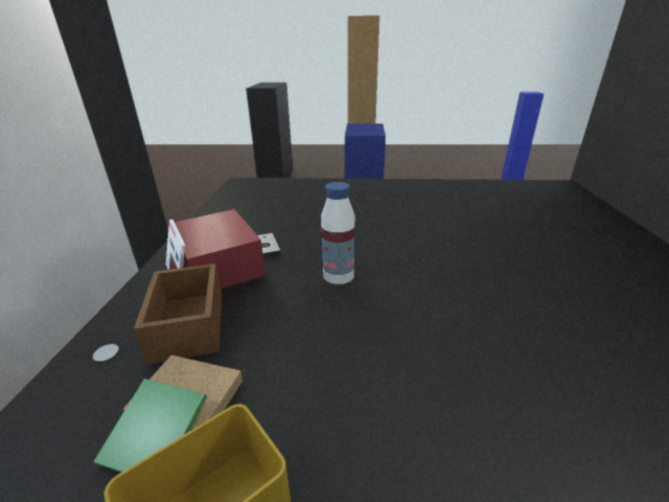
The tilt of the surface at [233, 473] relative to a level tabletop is 0°.
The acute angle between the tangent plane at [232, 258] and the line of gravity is 0°.
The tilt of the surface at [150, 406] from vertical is 71°.
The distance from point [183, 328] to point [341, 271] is 0.21 meters.
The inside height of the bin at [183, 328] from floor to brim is 0.04 meters.
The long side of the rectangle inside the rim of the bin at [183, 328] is 0.10 meters.
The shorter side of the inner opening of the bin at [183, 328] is 0.06 meters.
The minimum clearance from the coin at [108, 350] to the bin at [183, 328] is 0.03 meters.
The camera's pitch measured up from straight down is 60°.
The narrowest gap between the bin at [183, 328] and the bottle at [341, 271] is 0.14 meters.
